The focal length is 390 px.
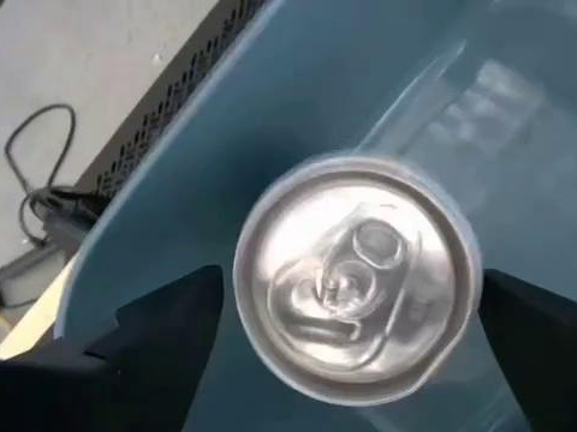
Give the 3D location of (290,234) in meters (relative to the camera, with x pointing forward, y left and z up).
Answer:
(0.103, -0.001, -0.005)

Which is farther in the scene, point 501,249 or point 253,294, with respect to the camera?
point 501,249

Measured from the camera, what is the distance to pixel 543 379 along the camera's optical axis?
7.6cm

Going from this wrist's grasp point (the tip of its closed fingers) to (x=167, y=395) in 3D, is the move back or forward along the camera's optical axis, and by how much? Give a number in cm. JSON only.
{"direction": "back", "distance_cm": 3.1}

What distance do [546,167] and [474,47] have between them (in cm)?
7.4

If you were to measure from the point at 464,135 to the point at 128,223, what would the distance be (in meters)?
0.167

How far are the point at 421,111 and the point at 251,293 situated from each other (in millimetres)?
149

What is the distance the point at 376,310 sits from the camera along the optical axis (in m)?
0.098

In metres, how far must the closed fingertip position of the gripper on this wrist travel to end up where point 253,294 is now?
0.028

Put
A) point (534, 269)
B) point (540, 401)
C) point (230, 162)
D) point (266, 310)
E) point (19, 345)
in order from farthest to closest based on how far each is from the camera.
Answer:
1. point (19, 345)
2. point (534, 269)
3. point (230, 162)
4. point (266, 310)
5. point (540, 401)

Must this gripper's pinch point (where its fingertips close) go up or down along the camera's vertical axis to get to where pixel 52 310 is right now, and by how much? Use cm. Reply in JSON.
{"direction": "down", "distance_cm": 3.4}

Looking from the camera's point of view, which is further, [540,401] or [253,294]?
[253,294]

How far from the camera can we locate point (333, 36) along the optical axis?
0.134 metres

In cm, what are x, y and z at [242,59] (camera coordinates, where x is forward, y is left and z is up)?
(10.9, 1.3, 4.4)

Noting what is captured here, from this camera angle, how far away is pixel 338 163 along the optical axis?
0.099m

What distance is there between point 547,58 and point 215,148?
0.180 m

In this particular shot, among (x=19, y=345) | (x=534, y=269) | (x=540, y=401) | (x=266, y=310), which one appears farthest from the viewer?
(x=19, y=345)

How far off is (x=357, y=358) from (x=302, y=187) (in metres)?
0.046

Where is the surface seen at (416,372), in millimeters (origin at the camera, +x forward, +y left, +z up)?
(95, -32, -40)

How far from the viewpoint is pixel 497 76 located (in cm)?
19.6

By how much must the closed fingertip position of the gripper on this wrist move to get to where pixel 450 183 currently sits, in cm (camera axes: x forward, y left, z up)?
(9.1, -6.7, 3.7)

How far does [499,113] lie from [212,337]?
18.1 centimetres

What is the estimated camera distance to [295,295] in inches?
4.02

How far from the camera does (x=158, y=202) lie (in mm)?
121

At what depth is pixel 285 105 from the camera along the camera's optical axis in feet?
0.450

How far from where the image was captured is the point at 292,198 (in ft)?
0.334

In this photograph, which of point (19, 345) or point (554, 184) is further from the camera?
point (19, 345)
